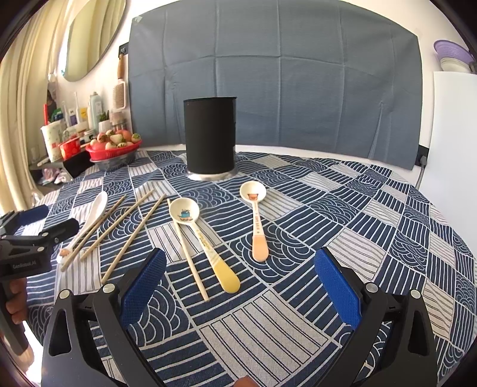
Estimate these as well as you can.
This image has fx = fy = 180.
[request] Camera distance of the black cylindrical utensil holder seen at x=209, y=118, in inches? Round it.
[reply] 12 inches
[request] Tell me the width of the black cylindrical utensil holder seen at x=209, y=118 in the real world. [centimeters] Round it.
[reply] 10 centimeters
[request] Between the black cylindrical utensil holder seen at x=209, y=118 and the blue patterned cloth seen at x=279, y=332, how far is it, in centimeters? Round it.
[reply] 33 centimeters
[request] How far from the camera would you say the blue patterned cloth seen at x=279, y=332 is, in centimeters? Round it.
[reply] 11 centimeters
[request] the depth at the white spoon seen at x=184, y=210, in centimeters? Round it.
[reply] 25 centimeters
